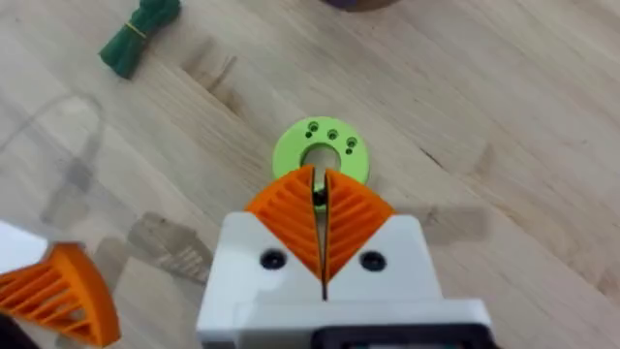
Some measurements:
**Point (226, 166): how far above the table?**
It's 0.0 cm up.

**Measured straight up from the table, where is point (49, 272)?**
Its height is 16.4 cm.

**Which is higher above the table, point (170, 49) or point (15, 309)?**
It's point (15, 309).

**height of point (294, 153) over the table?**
It's 1.9 cm up.

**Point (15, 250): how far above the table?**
Its height is 17.0 cm.

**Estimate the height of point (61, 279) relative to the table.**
It's 16.3 cm up.

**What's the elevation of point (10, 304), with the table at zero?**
It's 16.7 cm up.

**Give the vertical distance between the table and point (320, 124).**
Its height is 2.0 cm.

